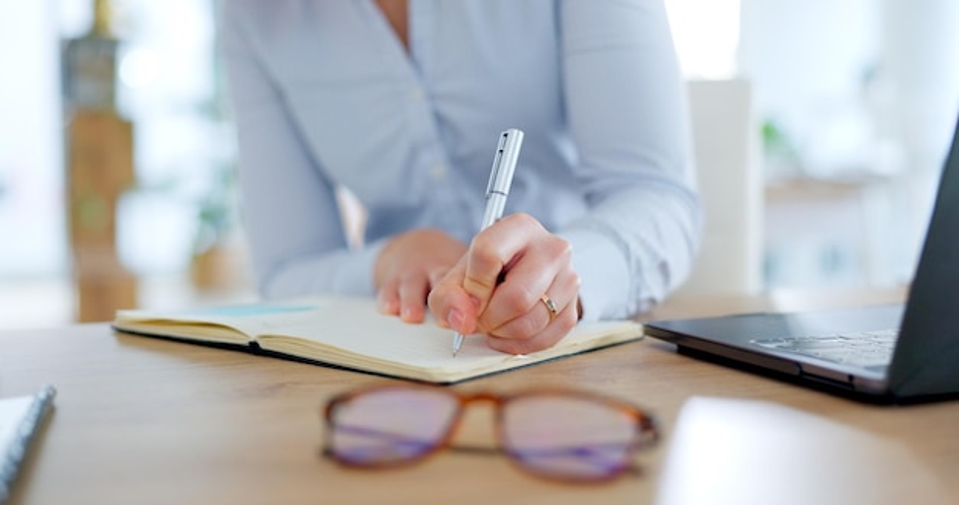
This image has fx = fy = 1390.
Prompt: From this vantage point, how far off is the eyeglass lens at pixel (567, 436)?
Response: Approximately 565 millimeters

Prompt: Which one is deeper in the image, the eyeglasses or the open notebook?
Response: The open notebook

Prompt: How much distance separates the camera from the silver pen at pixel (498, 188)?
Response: Approximately 771 millimeters

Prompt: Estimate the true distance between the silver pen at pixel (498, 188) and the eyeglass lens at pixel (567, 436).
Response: Approximately 235 millimeters

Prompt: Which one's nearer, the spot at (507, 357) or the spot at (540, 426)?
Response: The spot at (540, 426)

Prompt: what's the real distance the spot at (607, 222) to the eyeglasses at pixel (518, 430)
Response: Approximately 377 millimeters

